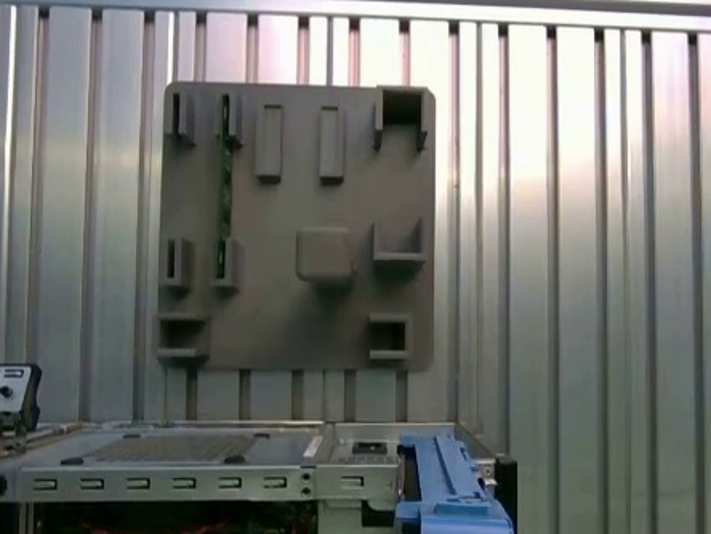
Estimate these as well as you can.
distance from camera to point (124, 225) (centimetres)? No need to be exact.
50 centimetres
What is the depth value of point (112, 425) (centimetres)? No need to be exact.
46 centimetres
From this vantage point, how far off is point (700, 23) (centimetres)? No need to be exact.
51 centimetres
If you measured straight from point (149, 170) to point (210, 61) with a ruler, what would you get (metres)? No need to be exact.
0.10 metres
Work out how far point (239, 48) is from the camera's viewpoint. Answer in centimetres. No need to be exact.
52 centimetres
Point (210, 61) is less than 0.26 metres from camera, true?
nope
